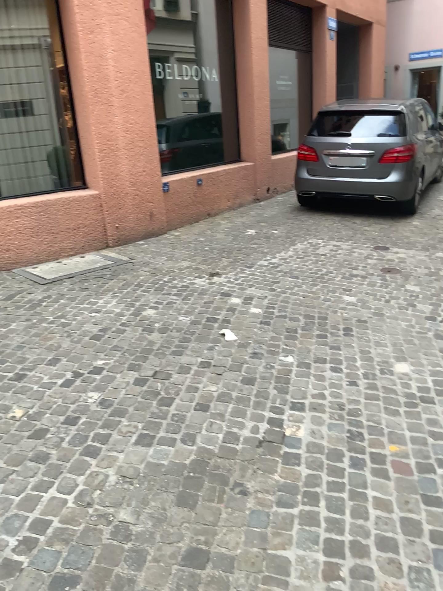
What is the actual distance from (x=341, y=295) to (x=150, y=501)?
2673 mm

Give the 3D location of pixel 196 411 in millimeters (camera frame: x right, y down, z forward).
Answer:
(-130, 649, 2615)

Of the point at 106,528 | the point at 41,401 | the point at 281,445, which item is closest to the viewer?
the point at 106,528

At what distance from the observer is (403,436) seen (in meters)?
2.46

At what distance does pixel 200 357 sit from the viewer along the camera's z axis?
3162mm

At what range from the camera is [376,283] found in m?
4.44

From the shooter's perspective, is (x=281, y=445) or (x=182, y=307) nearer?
(x=281, y=445)

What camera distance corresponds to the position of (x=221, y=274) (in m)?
4.65

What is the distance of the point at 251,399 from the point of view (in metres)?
2.73

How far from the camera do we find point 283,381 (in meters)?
2.92

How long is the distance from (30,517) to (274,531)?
0.96 m

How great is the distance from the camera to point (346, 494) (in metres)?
2.08

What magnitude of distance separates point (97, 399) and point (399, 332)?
7.12ft

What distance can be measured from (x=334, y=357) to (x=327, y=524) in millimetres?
1383

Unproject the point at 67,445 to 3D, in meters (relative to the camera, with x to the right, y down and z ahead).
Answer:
(-0.73, 0.74, 2.32)

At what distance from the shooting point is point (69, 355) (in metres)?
3.14

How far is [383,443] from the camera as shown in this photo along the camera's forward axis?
7.88 feet

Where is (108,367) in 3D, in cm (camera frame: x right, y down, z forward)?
(-69, 48, 302)

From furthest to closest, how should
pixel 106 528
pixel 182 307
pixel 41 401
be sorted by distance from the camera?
pixel 182 307 > pixel 41 401 > pixel 106 528

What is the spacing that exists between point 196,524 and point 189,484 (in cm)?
21

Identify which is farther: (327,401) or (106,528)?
(327,401)

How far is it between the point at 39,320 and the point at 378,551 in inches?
108
